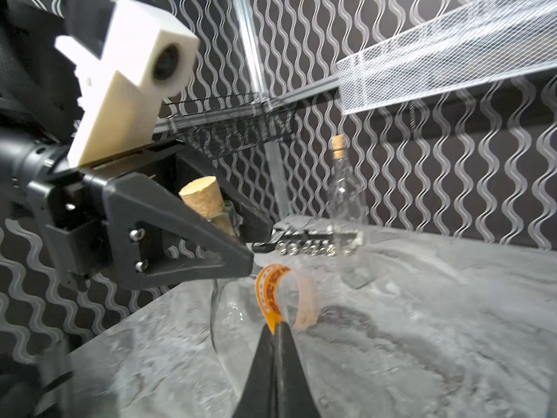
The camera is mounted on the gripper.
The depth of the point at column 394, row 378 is 30 cm.
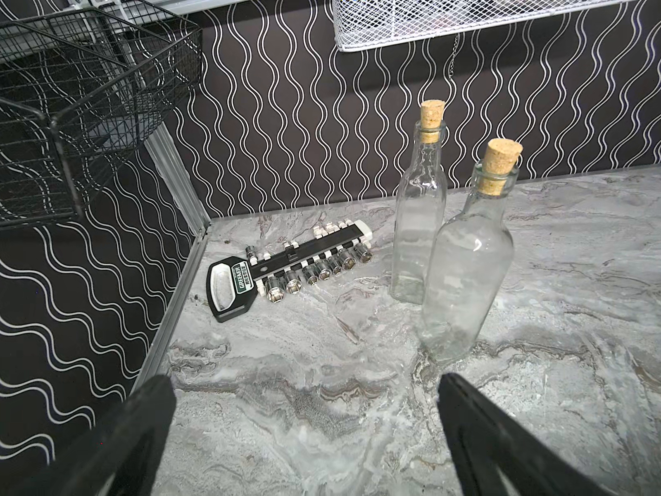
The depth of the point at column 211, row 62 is 47 cm.
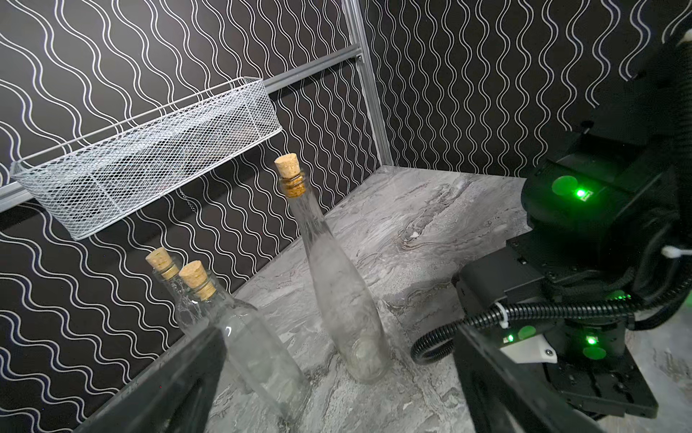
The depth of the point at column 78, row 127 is 43 cm.
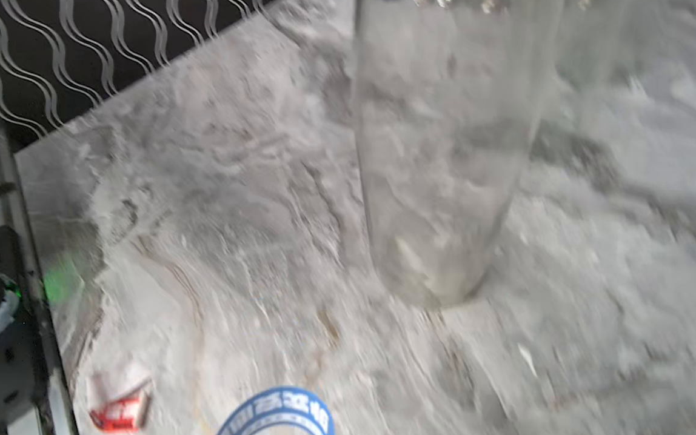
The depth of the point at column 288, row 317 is 27 cm.
